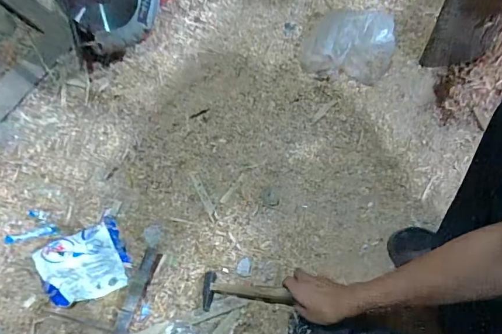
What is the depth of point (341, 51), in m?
0.895
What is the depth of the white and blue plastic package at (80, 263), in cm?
78.6
